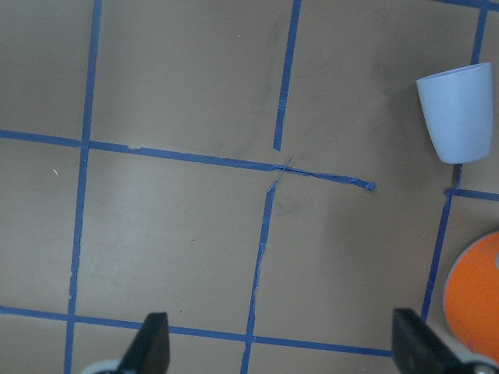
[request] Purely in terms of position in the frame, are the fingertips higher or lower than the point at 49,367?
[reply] higher
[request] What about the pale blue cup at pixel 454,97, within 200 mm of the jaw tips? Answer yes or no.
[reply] no
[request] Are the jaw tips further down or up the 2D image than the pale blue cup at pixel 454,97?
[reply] down
